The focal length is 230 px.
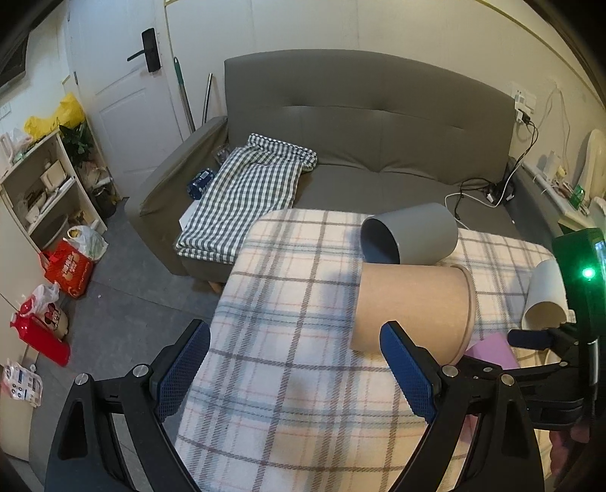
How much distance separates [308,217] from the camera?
0.315 m

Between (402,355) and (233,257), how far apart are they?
0.506 metres

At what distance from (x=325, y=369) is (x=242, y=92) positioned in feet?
2.991

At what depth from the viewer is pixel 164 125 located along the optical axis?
3.114 ft

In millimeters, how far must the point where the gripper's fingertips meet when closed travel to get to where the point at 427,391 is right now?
84

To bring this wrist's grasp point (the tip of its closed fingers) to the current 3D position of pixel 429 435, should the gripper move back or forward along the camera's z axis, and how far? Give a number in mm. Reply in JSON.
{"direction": "back", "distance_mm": 89}

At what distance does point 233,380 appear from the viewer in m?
0.181

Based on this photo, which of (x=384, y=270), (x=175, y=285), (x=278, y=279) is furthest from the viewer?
(x=175, y=285)

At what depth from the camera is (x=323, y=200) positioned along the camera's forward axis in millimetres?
669

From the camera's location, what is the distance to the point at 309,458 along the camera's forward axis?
134 millimetres

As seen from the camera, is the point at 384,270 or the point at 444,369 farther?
the point at 384,270

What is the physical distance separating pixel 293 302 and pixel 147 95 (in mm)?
1314

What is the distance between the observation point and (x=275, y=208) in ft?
2.023

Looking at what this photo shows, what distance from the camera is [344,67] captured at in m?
0.570

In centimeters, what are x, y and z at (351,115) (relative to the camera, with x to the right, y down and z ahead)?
(19.9, -49.6, 68.0)

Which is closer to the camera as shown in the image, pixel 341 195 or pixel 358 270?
pixel 358 270

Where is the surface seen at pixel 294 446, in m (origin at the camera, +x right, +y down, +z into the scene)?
(0.000, 0.149, 0.142)

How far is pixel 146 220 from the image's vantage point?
0.543m

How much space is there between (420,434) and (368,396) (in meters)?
0.064

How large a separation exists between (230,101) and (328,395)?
0.952 meters

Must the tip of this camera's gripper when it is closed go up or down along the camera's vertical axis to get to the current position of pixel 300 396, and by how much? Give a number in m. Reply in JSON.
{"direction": "down", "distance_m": 0.080}

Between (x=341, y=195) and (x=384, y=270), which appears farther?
(x=341, y=195)

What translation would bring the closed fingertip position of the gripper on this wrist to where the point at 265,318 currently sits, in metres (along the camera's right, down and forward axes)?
(-0.028, 0.023, 0.091)

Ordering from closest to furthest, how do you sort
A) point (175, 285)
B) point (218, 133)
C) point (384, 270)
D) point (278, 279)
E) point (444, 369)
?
point (444, 369) → point (384, 270) → point (278, 279) → point (218, 133) → point (175, 285)

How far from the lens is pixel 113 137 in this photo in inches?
40.15

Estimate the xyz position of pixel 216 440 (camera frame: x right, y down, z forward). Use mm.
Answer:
(-66, 153, 144)

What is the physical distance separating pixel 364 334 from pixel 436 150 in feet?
2.730
